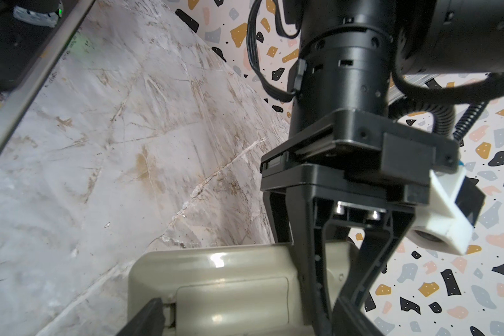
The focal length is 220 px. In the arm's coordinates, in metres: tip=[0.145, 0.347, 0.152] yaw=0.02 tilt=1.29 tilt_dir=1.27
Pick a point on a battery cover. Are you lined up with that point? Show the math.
Battery cover: pixel (233, 305)
Going straight down, the gripper lands at: (227, 313)
Gap right in the image ≈ 0.003 m
Gap up in the image ≈ 0.003 m
Image right, in the arm's axes = (cos(yaw), sin(yaw)) = (cos(0.02), sin(0.02)) = (1.000, 0.020)
Image up, in the arm's axes = (-sin(yaw), cos(yaw)) = (-0.020, 1.000)
Move = gap right · image right + gap up · image up = 0.003 · (1.000, 0.020) + 0.003 · (-0.020, 1.000) = (0.003, 0.003) m
Target = tip + move = (0.145, 0.347) + (0.003, 0.003) = (0.148, 0.350) m
Length of the move = √(0.003² + 0.003²) = 0.004 m
Lined up (within 0.02 m)? 0.004 < 0.02, so yes
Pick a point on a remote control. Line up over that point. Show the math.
Remote control: pixel (230, 262)
Going straight down, the gripper lands at: (227, 313)
Gap right in the image ≈ -0.004 m
Gap up in the image ≈ 0.020 m
Image right, in the arm's axes = (cos(yaw), sin(yaw)) = (cos(0.02), sin(0.02)) = (1.000, 0.020)
Image up, in the arm's axes = (-sin(yaw), cos(yaw)) = (-0.020, 1.000)
Move = gap right · image right + gap up · image up = -0.004 · (1.000, 0.020) + 0.020 · (-0.020, 1.000) = (-0.004, 0.020) m
Target = tip + move = (0.145, 0.347) + (-0.004, 0.020) = (0.141, 0.367) m
Length of the move = √((-0.004)² + 0.020²) = 0.02040 m
Lined up before the move (within 0.02 m)? 0.02040 ≥ 0.02, so no
